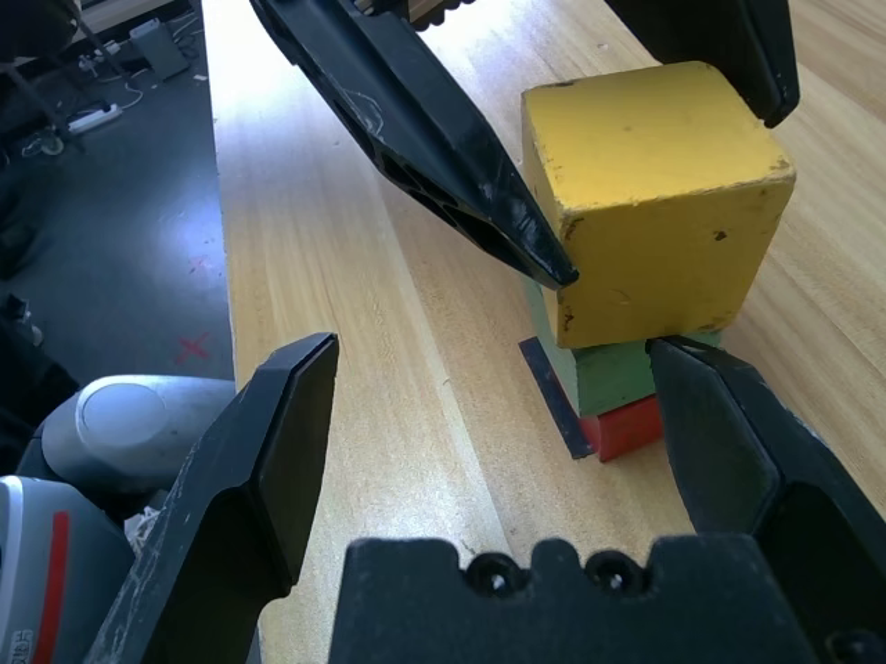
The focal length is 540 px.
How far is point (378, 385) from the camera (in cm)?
23.3
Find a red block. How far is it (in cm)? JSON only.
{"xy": [629, 428], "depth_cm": 17.5}
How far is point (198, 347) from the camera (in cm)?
139.7
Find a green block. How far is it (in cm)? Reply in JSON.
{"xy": [604, 379], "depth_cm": 14.4}
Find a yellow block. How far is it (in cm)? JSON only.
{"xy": [659, 180], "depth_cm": 9.2}
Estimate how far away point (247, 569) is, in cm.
8.7
